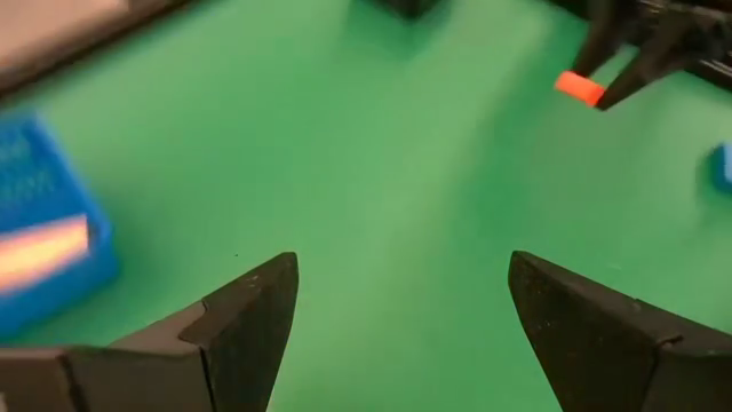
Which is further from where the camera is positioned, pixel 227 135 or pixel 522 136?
pixel 522 136

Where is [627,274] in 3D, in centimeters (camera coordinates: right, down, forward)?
(22.2, 5.5, 31.6)

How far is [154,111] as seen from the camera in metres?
0.317

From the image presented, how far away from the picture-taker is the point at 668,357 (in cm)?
5.6

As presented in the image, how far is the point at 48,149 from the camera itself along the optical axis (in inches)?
8.82

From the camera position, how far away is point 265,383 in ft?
0.274

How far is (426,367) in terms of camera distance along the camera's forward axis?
0.823 ft

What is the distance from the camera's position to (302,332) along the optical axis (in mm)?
249

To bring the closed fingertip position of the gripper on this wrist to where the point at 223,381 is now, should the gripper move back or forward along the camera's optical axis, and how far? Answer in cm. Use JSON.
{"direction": "back", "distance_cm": 4.5}

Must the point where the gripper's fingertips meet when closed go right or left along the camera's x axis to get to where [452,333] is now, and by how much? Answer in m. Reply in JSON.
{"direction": "right", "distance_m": 0.050}

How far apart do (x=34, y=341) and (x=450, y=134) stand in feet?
1.144

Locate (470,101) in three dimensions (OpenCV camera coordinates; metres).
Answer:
(0.107, -0.115, 0.390)

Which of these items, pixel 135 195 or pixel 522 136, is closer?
pixel 135 195

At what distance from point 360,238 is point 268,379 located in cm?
20.8

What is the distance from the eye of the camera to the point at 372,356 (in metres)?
0.249

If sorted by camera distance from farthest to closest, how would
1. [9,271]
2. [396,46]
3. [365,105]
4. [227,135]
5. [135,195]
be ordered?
[396,46] > [365,105] > [227,135] > [135,195] > [9,271]

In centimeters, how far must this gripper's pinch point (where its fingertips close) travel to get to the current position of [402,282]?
17.4

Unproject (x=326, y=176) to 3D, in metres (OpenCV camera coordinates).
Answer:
(-0.036, -0.028, 0.315)

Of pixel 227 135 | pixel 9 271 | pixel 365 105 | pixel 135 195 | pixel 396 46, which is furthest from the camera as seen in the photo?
pixel 396 46

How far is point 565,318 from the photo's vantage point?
80mm

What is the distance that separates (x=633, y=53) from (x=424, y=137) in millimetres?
355

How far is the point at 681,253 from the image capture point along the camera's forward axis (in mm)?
336

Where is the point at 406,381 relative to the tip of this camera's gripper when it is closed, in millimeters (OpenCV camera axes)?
(15, 94, 135)

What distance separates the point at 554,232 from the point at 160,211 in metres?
0.323

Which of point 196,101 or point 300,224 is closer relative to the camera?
point 300,224

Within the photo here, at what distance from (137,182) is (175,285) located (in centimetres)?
9.2

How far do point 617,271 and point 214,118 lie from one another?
0.374 meters
